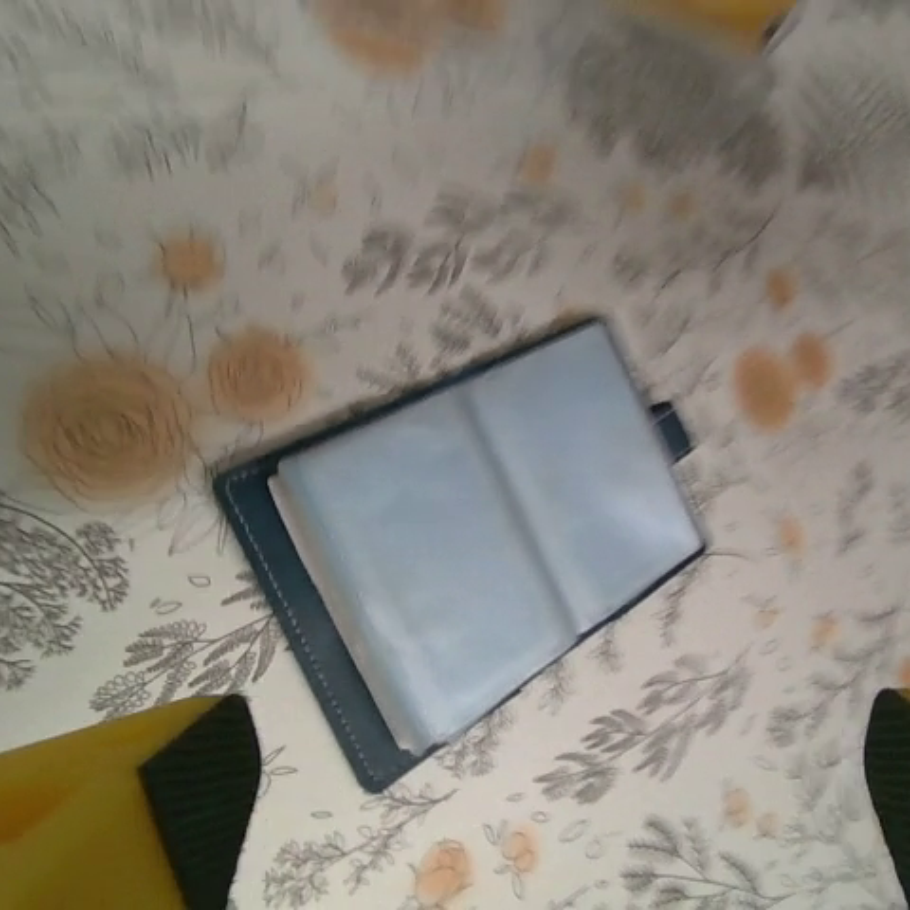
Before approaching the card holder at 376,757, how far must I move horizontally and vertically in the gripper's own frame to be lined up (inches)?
Left 2.0 inches and down 4.0 inches
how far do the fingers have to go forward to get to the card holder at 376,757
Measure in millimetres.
About 87 millimetres
